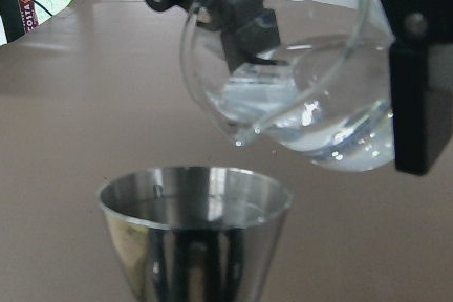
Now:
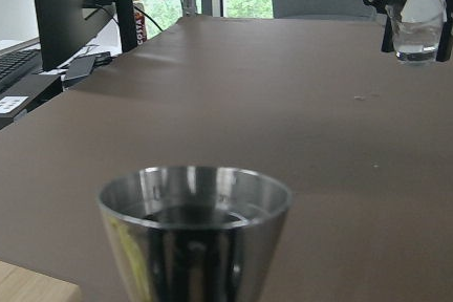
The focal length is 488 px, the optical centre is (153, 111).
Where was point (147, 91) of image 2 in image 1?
[33, 87]
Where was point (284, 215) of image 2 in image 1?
on the gripper
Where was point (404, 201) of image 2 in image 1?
[306, 192]
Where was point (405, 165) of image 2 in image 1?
hidden
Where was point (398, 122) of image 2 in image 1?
hidden
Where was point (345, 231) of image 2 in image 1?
hidden
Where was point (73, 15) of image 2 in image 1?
out of view
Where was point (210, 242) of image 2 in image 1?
on the gripper
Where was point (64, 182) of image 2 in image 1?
out of view
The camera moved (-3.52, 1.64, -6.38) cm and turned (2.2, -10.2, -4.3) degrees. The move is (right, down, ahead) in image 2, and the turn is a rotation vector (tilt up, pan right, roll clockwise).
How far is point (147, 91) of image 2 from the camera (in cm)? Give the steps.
Match in image 1: (33, 87)
Lens distortion: small
With the camera's turn undone = (33, 87) rotated by (-2.2, 10.2, 4.3) degrees = (124, 101)
Disparity in x = 124 - 147 = -23 px
Pixels from centre = 124 - 153 = -29 px
Depth = (focal length · move right - pixels from centre · move ahead) / disparity = (488 · (-3.52) - (-29) · (-6.38)) / (-23) = (-1717.76 - 185.02) / (-23) = -1902.78 / (-23) = 82.7 cm
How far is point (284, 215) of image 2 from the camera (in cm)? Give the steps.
Match in image 1: it moves with the camera, so can't triangulate
Depth by eye ≈ 11.8 cm
